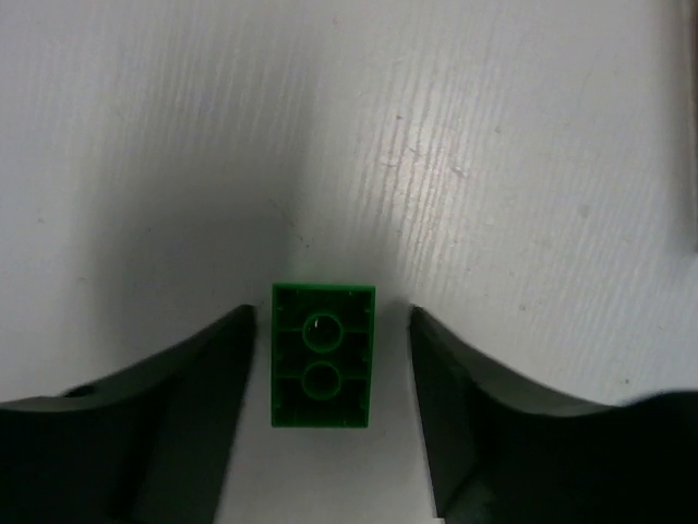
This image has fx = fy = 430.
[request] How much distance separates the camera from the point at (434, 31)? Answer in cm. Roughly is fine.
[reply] 14 centimeters
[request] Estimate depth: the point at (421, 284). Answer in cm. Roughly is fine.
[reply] 15 centimeters
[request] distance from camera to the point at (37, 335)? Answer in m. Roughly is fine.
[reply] 0.15 meters
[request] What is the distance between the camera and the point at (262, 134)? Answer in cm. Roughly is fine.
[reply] 14 centimeters
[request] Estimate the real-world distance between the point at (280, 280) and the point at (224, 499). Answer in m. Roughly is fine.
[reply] 0.09 meters
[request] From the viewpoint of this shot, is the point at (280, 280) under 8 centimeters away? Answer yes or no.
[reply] no
